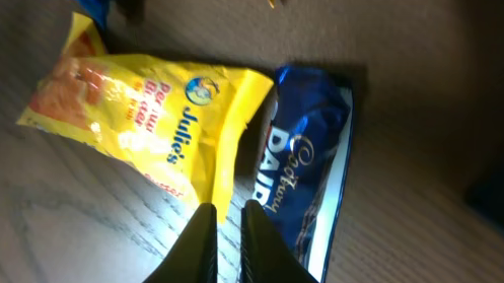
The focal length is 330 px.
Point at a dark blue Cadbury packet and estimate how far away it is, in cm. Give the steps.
Location: (310, 110)
Edge pixels: (263, 157), (328, 169)
Apparent size = sqrt((328 - 263)**2 + (169 - 157)**2) = 66 px
Actual size ~ 2.5 cm
Depth = focal length * actual size / apparent size = 330 * 2.5 / 66 = 12.5 cm
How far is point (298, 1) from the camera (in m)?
0.147
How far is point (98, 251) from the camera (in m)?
0.176
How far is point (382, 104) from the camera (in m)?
0.140
